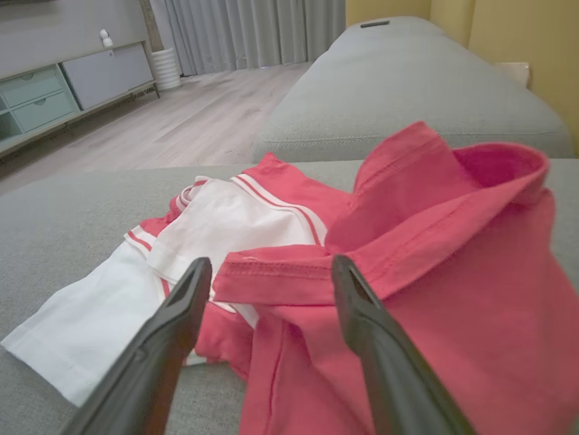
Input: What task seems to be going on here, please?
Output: Picking up or handling clothes
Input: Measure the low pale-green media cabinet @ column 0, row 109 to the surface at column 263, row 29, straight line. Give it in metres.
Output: 2.702
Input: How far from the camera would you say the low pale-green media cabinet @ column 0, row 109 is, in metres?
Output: 1.622
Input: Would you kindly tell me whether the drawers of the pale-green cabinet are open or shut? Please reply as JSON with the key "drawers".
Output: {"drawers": "shut"}
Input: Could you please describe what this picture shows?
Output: A two-jawed gripper is at a red garment beside a white and red one on a grey upholstered surface, with a low cabinet, a white plant pot and grey curtains in the background.
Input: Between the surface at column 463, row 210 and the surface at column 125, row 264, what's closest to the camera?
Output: surface at column 463, row 210
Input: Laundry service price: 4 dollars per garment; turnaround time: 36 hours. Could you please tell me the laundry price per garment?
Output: The laundry price is 4 dollars per garment.
